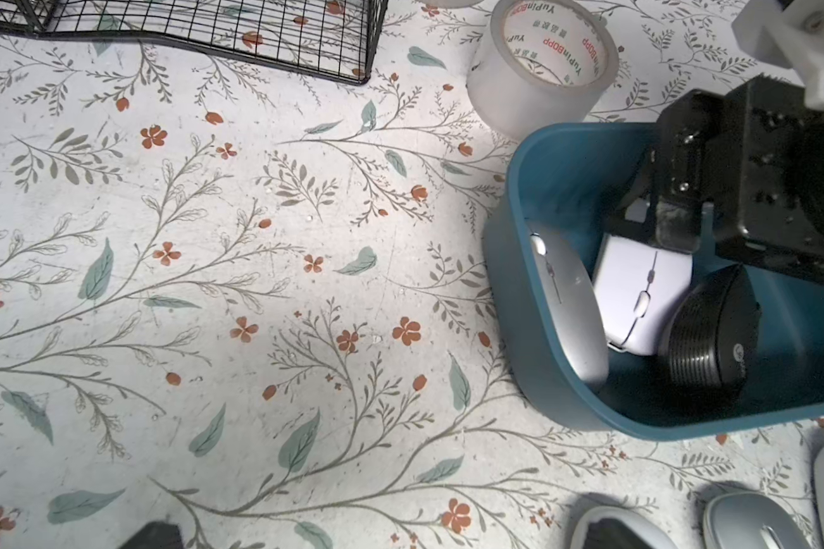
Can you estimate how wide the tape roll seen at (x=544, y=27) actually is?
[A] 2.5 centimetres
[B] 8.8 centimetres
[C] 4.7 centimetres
B
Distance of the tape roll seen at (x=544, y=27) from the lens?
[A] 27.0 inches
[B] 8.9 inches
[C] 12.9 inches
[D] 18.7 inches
C
